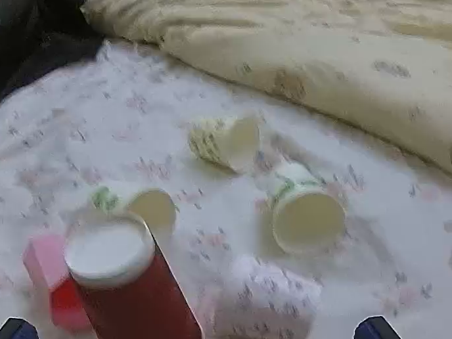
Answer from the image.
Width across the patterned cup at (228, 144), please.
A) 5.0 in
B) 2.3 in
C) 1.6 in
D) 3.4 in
B)
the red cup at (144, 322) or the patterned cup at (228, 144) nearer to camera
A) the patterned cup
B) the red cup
B)
